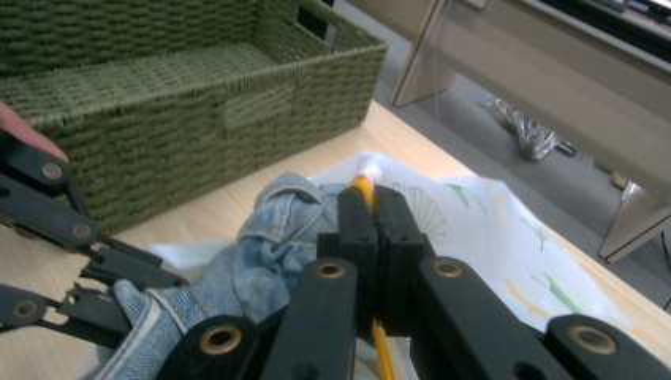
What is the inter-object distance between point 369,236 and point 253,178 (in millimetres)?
313

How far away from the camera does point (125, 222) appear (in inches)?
11.60

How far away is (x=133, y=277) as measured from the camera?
0.418 feet

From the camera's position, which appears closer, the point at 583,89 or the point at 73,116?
the point at 73,116

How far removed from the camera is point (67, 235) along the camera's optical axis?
0.396ft

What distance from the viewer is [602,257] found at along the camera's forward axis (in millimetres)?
1495

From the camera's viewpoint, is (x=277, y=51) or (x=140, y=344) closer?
(x=140, y=344)

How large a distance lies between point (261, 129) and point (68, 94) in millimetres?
241

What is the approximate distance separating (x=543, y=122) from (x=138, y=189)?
1.59 metres

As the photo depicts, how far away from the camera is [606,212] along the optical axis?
1.76 m

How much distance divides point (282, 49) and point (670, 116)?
1373 millimetres

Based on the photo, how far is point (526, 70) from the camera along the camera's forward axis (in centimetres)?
140.6

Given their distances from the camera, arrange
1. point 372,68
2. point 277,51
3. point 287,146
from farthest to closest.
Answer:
point 277,51 → point 372,68 → point 287,146

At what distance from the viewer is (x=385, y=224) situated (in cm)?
8.7

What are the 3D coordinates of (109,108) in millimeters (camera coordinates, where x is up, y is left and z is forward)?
(54, 148, 225)

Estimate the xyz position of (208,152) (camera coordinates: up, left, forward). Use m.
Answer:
(0.034, 0.116, 0.314)

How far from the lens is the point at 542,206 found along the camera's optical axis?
65.65 inches

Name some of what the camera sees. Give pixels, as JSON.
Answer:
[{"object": "thin yellow strip", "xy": [380, 342]}]
